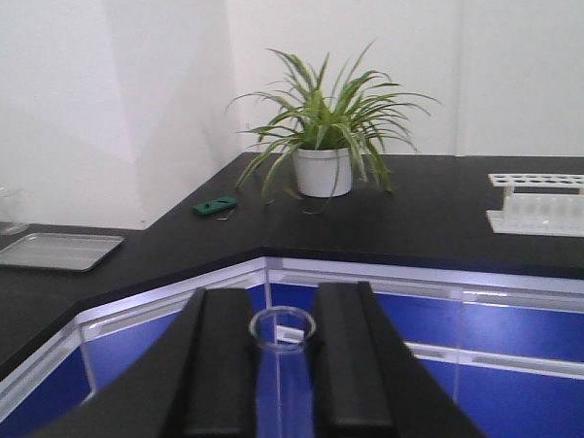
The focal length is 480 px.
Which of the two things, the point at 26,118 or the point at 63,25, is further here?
the point at 26,118

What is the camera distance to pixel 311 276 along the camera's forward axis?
1010 millimetres

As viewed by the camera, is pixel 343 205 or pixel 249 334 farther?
pixel 343 205

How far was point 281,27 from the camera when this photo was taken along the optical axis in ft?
4.981

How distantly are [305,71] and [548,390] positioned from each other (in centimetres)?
87.8

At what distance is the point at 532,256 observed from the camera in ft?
2.937

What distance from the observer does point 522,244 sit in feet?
3.092

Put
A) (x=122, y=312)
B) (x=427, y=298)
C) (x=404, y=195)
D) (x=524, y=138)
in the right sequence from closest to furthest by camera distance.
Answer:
(x=122, y=312) → (x=427, y=298) → (x=404, y=195) → (x=524, y=138)

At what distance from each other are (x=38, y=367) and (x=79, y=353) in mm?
102

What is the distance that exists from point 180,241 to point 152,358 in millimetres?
967

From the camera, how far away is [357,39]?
1.483 meters

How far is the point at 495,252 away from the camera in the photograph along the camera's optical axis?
916mm

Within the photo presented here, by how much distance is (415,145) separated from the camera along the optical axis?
157.2 cm

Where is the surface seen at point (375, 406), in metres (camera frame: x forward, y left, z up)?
(0.075, -0.013, -0.028)

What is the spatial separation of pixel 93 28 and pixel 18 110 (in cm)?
27.3

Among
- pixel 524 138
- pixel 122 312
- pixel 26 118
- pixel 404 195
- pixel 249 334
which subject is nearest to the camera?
pixel 249 334

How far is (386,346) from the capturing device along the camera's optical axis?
0.089 meters

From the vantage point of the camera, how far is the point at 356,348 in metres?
0.089

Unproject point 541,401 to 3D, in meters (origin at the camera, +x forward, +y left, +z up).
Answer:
(0.995, -0.499, -0.365)

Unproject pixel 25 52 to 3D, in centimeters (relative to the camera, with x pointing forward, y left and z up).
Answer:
(97.9, 55.3, 34.6)

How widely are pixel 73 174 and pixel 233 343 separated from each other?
1.100 metres

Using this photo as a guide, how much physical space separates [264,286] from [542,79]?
3.387ft

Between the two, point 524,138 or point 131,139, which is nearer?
point 131,139
